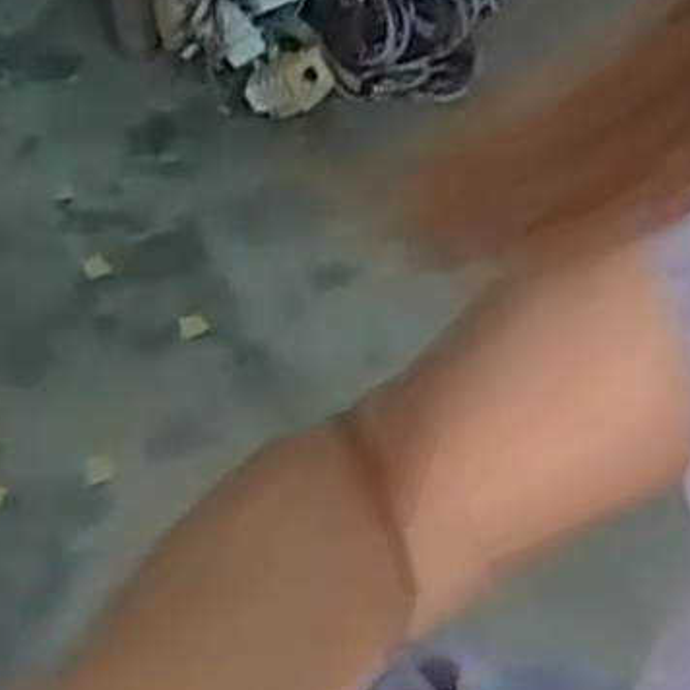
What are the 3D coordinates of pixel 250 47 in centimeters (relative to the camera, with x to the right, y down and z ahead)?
(-13.4, -42.2, 174.5)

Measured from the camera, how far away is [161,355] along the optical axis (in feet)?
4.844

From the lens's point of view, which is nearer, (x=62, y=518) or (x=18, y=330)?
(x=62, y=518)

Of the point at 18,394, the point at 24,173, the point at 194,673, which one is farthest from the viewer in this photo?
the point at 24,173

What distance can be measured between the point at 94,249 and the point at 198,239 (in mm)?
147

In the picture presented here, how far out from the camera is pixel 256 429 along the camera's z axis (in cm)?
147.8

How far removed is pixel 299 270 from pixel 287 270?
1.5 centimetres

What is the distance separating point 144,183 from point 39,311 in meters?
0.250

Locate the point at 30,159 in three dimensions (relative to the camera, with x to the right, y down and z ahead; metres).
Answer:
(-0.444, -0.261, 1.722)

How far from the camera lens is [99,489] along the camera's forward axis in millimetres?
1336

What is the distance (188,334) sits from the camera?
1.487 meters

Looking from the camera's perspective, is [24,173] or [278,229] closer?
[278,229]

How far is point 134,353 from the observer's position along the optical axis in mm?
1472

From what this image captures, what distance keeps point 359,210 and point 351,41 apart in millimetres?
293

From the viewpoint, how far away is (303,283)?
1.545 m

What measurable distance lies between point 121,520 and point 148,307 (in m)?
0.295

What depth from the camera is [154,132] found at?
67.07 inches

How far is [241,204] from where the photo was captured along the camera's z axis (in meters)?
1.586

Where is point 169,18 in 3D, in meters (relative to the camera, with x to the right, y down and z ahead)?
(-0.257, -0.477, 1.793)

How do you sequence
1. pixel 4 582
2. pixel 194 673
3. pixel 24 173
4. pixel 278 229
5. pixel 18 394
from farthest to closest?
pixel 24 173
pixel 278 229
pixel 18 394
pixel 4 582
pixel 194 673

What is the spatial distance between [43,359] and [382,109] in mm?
611

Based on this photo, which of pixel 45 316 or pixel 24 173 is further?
pixel 24 173

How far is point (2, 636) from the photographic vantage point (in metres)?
1.262
